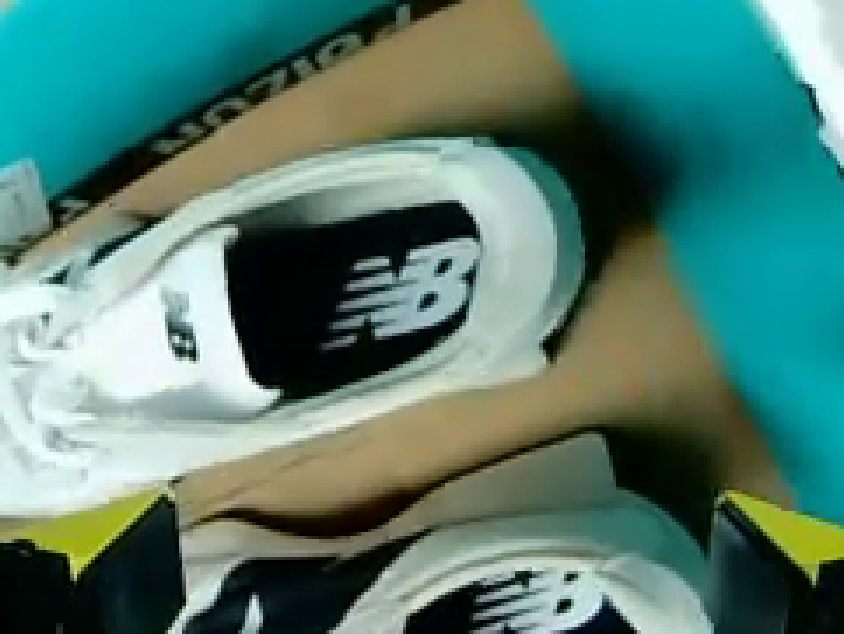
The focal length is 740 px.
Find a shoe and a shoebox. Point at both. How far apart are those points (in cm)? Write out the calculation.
Shoe: pixel (201, 313), depth: about 18.4 cm
Shoebox: pixel (309, 5), depth: about 23.0 cm
Gap across the image: about 9.7 cm
Depth gap = 23.0 - 18.4 = 4.6 cm
Total distance = sqrt(gap across the image^2 + depth gap^2) = sqrt(9.7^2 + 4.6^2) = 10.7 cm
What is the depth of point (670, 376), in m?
0.280
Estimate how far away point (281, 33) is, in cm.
23.9
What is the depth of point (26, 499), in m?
0.238
